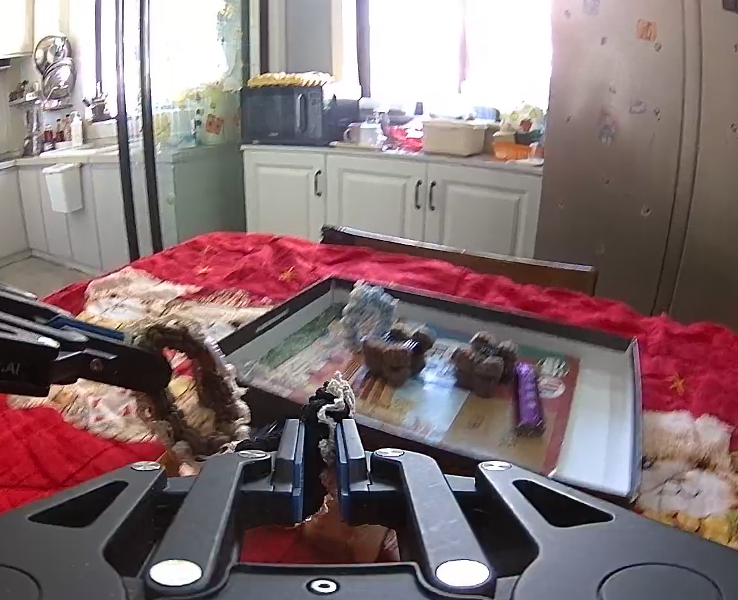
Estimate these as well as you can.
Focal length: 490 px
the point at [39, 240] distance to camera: 2.99 m
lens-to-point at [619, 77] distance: 1.09 m
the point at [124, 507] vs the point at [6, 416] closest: The point at [124, 507]
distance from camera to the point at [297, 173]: 2.06 m
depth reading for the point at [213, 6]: 1.99 m
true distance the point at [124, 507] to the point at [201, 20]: 2.46 m
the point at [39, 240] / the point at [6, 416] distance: 3.45 m
